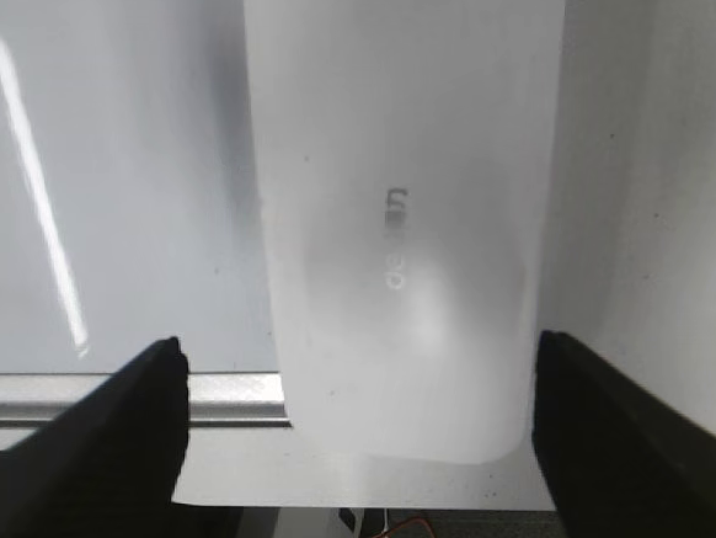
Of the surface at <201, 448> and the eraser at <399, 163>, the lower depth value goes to the eraser at <399, 163>.
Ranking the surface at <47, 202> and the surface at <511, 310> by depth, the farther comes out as the surface at <47, 202>.
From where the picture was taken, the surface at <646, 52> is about 16 cm away.
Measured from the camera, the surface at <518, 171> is 13 cm away.
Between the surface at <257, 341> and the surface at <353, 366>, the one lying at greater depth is the surface at <257, 341>.
